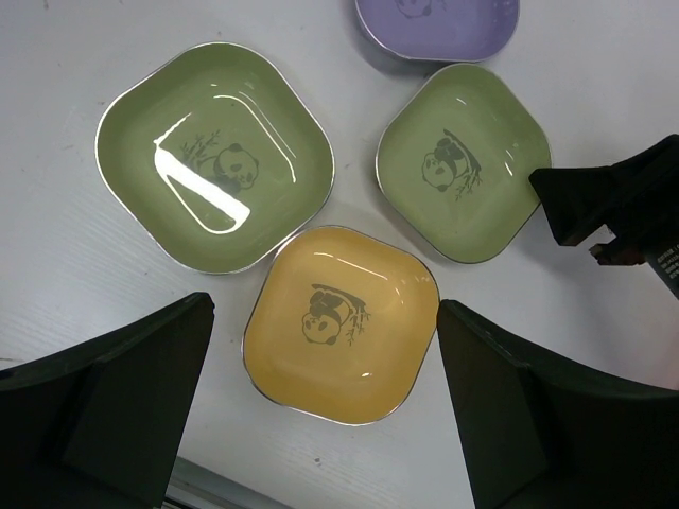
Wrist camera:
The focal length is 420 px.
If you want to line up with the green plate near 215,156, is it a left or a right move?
left

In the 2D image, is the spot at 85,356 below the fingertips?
yes

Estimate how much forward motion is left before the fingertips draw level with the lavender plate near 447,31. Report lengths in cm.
30.0

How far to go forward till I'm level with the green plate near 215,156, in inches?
7.1

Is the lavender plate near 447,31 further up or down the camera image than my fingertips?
up

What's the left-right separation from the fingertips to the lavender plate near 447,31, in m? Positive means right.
0.097

